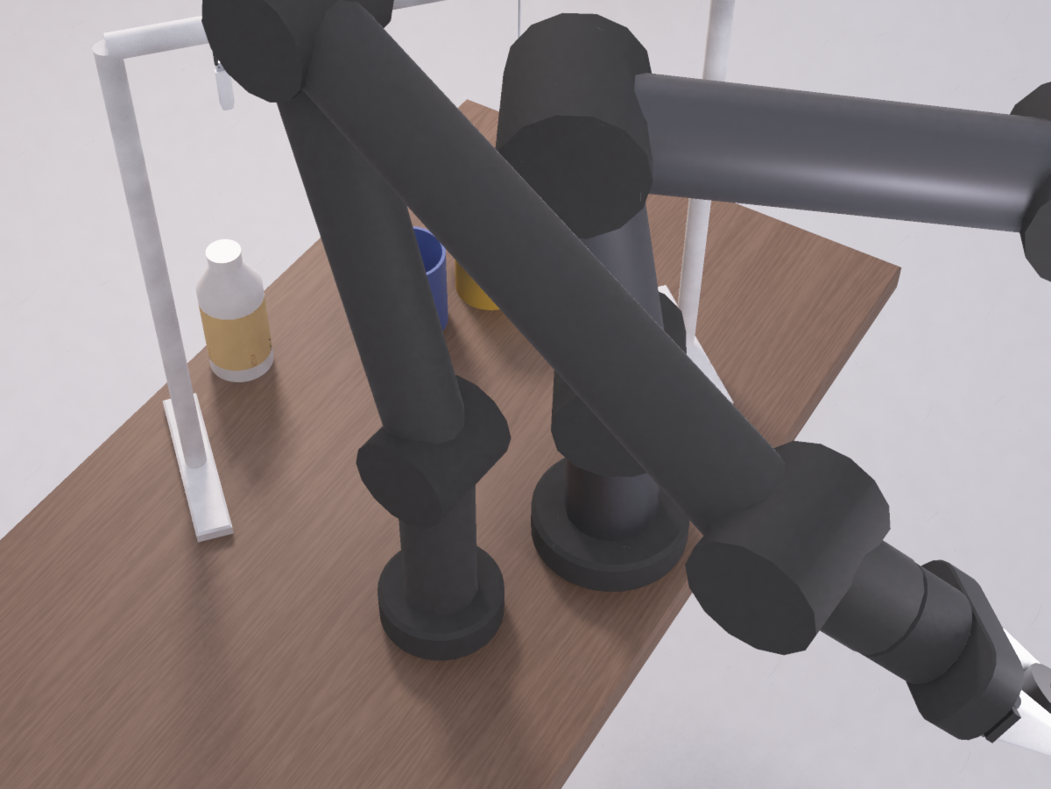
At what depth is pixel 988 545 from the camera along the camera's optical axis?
223.2cm

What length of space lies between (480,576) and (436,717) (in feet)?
0.383

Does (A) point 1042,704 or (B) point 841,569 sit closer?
(B) point 841,569

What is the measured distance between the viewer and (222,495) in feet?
4.467

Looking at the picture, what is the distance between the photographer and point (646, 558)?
1.290 m

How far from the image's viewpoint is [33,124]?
2.850 meters

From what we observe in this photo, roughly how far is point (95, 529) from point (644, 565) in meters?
0.458

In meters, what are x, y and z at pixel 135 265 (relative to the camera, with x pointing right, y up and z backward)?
(-0.629, 0.208, -2.605)

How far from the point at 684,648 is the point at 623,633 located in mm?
852

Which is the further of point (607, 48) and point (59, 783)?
point (59, 783)

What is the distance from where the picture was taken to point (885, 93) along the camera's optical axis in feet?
9.623

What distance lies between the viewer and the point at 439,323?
3.556ft

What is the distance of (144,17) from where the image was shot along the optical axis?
10.096 feet

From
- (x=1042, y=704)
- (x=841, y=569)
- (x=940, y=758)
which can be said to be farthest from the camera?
(x=940, y=758)

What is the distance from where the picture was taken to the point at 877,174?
1.038 m

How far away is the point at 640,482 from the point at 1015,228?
34.6cm

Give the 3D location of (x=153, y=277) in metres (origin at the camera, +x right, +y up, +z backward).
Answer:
(-0.280, 0.088, -1.217)
